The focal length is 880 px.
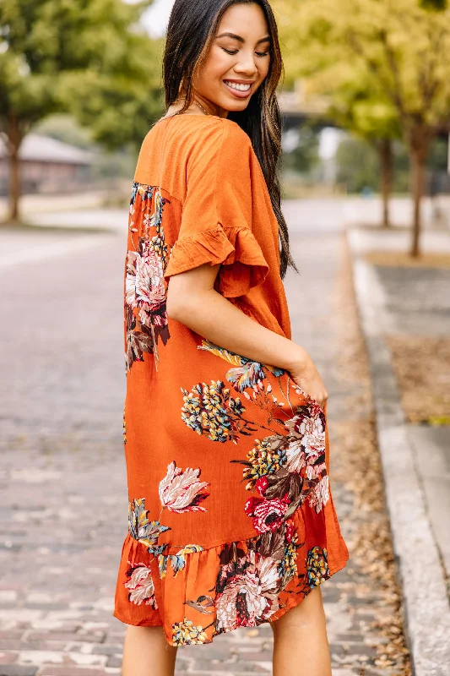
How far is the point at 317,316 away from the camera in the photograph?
10922 mm

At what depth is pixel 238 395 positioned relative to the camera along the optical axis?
1847mm

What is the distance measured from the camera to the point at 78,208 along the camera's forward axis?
1923 inches

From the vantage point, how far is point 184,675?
2.94 metres

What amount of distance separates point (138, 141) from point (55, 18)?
2237 centimetres

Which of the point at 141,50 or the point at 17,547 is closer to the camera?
the point at 17,547

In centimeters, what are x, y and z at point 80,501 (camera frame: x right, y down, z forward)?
(-75, 85, 455)

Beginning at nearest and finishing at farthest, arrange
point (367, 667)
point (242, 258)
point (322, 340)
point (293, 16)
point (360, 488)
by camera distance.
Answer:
point (242, 258) < point (367, 667) < point (360, 488) < point (322, 340) < point (293, 16)

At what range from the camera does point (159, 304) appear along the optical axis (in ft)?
6.25

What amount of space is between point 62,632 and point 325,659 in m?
1.49

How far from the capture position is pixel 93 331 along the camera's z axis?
9.54 m

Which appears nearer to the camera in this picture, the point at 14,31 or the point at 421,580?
the point at 421,580

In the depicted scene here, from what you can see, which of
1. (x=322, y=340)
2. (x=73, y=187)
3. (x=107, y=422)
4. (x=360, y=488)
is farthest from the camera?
(x=73, y=187)

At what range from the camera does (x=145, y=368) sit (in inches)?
76.9

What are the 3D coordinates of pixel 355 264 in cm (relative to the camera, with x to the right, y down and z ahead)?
(242, -136, 1628)

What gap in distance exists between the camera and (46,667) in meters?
2.94

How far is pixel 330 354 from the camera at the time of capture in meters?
8.48

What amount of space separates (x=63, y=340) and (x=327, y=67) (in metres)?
13.1

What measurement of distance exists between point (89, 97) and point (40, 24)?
2.50 m

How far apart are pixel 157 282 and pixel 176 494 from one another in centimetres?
46

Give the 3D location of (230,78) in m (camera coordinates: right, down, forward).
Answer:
(0.01, -0.56, 1.88)

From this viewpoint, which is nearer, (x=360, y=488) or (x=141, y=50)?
(x=360, y=488)

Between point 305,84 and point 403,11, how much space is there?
22.3 ft
